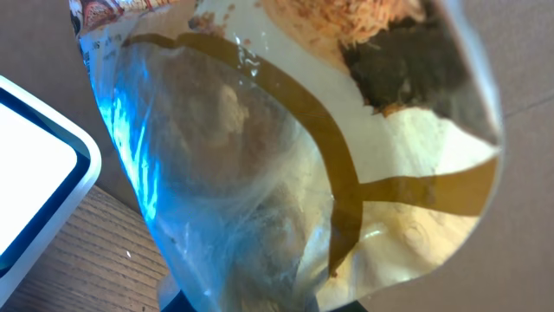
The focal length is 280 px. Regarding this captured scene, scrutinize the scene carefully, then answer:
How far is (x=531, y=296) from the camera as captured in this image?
355mm

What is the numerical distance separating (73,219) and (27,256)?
95mm

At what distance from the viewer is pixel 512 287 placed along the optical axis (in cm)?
35.1

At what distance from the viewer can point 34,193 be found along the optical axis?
0.142 m

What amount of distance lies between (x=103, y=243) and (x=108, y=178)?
57 mm

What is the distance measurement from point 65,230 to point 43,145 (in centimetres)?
9.8

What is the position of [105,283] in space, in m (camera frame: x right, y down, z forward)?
(-0.133, 0.101, 0.218)

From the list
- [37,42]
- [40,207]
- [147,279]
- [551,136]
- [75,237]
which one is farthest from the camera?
[551,136]

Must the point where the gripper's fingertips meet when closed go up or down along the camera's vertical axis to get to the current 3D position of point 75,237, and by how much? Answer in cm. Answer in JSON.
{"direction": "down", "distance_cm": 3.0}

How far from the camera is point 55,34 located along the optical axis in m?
0.190

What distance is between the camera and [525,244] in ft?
1.061

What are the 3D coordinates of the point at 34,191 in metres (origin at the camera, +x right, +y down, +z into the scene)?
(-0.123, 0.019, 0.142)

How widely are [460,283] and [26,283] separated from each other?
0.444m

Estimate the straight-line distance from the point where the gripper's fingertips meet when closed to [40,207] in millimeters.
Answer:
129

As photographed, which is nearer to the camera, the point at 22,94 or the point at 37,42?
the point at 22,94

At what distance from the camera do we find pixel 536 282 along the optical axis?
345 mm

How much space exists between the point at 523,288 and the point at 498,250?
76 mm

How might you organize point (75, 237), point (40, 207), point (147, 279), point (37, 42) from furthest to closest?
point (147, 279) > point (75, 237) > point (37, 42) > point (40, 207)

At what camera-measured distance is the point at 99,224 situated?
23.6cm

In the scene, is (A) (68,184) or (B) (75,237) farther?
(B) (75,237)

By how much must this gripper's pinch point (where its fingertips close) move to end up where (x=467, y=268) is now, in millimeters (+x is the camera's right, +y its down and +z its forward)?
(238, 105, 248)

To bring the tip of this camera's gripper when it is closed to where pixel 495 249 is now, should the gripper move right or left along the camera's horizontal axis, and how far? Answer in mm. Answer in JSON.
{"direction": "right", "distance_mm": 261}

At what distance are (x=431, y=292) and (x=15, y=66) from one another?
0.492 meters

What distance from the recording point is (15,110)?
0.143m

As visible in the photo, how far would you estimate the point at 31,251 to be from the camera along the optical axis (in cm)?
13.7

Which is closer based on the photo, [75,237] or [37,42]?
[37,42]

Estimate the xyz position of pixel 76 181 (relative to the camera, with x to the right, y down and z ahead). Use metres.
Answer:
(-0.112, 0.015, 0.158)
